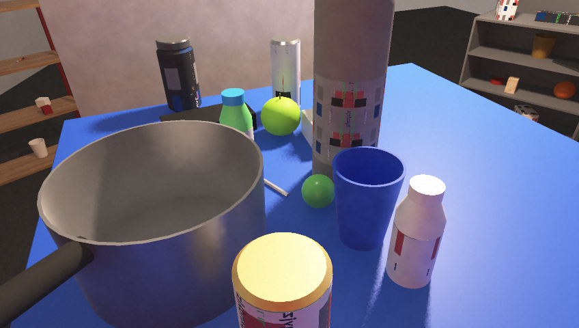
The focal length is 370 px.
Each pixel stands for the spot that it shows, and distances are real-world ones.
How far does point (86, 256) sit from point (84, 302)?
4.97 inches

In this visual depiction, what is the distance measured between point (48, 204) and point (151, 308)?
131 mm

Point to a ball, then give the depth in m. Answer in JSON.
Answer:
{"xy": [318, 190], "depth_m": 0.449}

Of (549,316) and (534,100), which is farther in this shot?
(534,100)

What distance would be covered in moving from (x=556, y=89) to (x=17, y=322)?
205.5cm

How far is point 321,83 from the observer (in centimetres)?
43.6

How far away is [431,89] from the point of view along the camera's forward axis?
2.580 feet

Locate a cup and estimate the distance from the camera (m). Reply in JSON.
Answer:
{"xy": [366, 201], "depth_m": 0.363}

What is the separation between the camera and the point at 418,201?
323 millimetres

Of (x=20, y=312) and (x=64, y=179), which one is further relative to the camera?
(x=64, y=179)

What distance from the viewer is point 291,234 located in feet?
0.869

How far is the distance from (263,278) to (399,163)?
21.5 centimetres

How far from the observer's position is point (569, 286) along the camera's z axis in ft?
1.207

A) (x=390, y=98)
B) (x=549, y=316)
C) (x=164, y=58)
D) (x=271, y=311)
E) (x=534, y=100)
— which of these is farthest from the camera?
(x=534, y=100)

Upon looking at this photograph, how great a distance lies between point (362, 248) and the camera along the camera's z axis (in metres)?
0.410

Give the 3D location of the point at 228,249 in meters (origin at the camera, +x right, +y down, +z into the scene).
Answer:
(-0.052, 0.073, 0.317)

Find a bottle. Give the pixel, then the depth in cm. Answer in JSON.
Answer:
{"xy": [417, 233], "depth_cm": 33.1}

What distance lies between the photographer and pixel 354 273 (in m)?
0.387

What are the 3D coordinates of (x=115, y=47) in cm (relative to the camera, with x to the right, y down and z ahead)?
(-40.2, -26.9, 86.3)

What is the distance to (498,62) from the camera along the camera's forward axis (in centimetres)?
193.4
